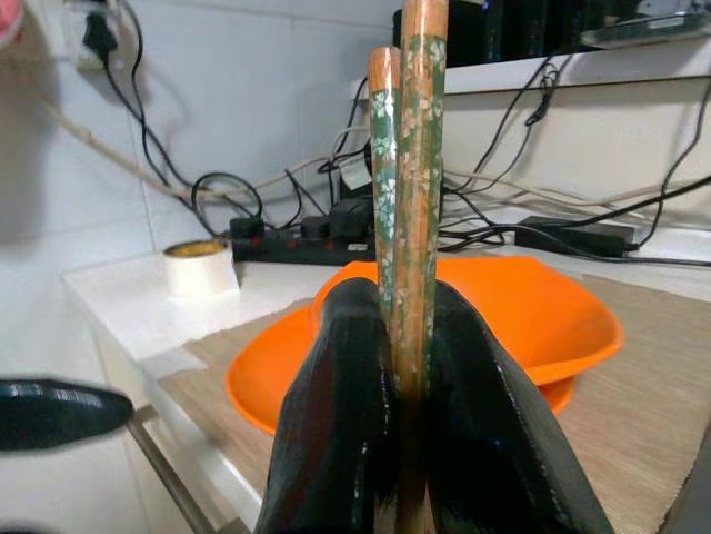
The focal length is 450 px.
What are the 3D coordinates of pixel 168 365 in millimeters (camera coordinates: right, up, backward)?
(-150, -82, -357)

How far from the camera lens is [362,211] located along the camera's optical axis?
0.565 m

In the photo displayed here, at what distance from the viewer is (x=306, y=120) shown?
2.594ft

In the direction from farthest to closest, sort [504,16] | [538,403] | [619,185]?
[504,16] > [619,185] > [538,403]

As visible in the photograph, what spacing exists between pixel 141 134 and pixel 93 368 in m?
0.343

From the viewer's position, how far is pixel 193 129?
67.6 cm

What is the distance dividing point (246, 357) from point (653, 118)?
20.64 inches

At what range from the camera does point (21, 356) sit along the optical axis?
1.914 feet

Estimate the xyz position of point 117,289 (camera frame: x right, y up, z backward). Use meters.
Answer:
(-0.283, -0.032, -0.530)

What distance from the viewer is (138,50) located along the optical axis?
1.951ft

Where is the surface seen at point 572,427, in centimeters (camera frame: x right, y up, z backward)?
(12.8, -9.8, -26.5)

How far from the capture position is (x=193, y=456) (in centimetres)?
26.2

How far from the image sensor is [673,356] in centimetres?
33.6

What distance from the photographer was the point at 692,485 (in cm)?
22.4

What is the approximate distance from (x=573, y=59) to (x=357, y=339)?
0.607m

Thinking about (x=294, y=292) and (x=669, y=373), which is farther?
(x=294, y=292)

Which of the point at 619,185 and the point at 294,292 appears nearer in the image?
the point at 294,292

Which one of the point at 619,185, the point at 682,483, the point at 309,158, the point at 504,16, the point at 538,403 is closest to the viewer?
the point at 538,403

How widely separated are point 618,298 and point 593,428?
215 mm

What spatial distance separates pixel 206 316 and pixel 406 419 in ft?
1.337

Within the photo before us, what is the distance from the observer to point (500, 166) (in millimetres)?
680

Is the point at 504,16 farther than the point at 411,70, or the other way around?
the point at 504,16

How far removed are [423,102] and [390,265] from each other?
0.025 metres
